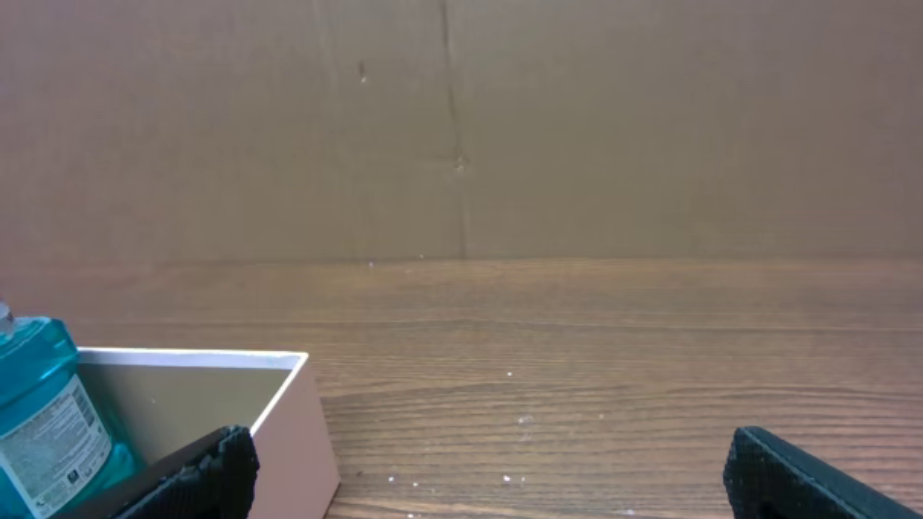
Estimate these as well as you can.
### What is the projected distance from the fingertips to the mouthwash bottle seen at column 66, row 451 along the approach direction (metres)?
About 0.13 m.

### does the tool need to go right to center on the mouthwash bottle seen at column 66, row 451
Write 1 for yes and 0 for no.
0

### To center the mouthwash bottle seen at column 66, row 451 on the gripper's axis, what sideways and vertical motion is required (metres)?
0.23 m to the left, then 0.13 m down.

